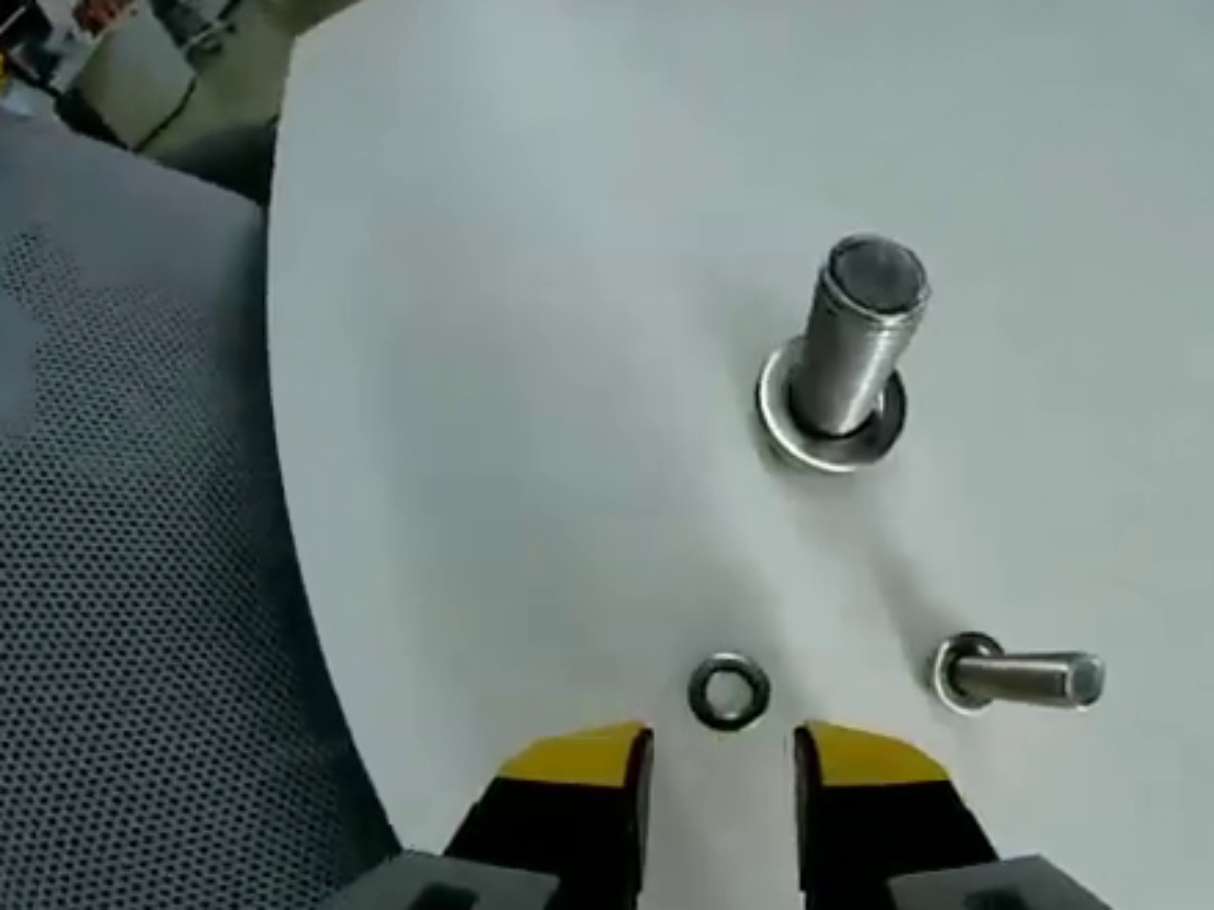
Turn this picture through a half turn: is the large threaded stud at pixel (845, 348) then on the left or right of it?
left
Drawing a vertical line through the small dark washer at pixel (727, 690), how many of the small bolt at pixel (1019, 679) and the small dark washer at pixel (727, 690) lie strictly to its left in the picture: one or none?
none
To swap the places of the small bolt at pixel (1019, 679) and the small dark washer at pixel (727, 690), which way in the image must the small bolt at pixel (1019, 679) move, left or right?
left
